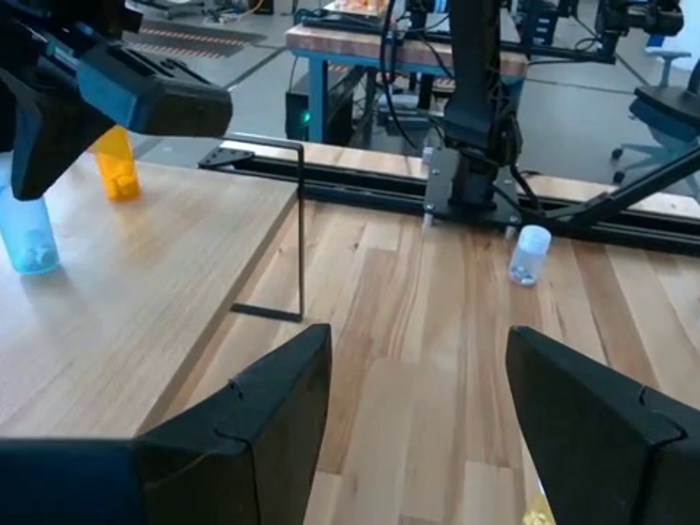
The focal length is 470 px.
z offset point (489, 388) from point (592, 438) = 33.3 cm
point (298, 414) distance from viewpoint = 7.5 cm
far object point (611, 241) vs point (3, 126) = point (611, 241)
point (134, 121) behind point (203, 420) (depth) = 13.9 cm
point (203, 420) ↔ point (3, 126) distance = 25.0 cm
